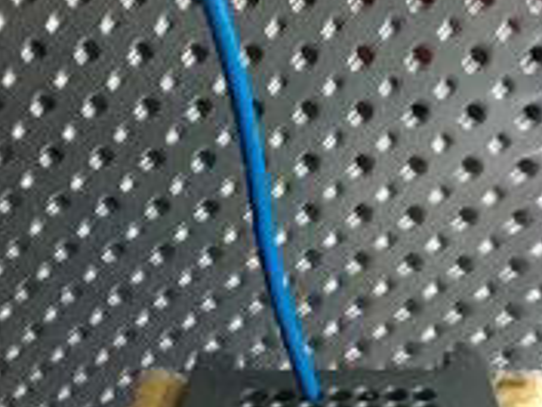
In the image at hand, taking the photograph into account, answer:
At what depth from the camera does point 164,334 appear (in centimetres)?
39.4

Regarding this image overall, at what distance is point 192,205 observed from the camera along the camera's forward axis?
366mm

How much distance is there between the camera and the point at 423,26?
12.54 inches

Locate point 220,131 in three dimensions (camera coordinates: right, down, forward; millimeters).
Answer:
(-19, -27, 351)

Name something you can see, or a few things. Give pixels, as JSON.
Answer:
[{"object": "blue cable", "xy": [241, 109]}]

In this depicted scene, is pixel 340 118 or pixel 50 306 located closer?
pixel 340 118

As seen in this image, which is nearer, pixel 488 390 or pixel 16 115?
pixel 488 390

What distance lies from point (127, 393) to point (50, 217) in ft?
0.284

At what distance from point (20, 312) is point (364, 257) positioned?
0.494ft

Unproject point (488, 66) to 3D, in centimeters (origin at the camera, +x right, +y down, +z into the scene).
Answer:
(7.5, -4.7, 32.1)

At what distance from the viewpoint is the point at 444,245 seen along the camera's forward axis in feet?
1.166

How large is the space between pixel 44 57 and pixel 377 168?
0.128m

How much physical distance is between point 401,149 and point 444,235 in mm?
42

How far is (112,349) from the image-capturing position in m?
0.401

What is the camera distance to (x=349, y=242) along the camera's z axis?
358 mm

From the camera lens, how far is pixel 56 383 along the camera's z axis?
16.25 inches

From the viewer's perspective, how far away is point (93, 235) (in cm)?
38.0

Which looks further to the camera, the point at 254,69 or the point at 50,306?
the point at 50,306
